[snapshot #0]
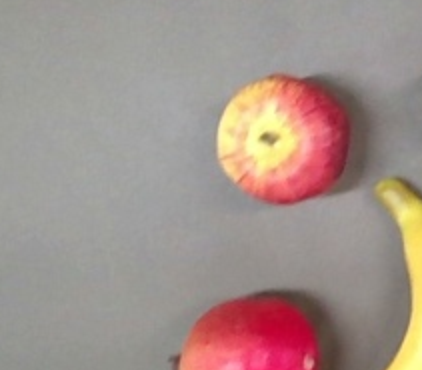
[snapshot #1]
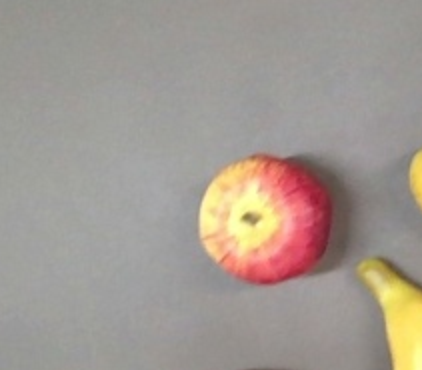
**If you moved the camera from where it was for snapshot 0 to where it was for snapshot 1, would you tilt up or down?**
up

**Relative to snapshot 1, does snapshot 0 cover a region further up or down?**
down

